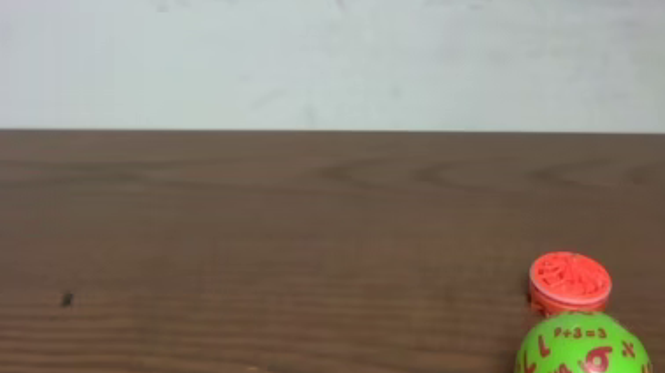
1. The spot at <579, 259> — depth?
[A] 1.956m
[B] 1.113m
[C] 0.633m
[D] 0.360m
D
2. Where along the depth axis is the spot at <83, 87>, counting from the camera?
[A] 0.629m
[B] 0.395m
A
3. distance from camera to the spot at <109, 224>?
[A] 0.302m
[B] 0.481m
B
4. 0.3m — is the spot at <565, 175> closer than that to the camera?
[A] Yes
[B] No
B
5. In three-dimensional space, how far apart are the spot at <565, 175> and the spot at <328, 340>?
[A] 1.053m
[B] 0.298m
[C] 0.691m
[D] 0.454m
B
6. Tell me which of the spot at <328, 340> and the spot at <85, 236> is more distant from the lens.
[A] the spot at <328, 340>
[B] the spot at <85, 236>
B
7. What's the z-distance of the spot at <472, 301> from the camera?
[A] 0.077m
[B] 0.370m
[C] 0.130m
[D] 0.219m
B
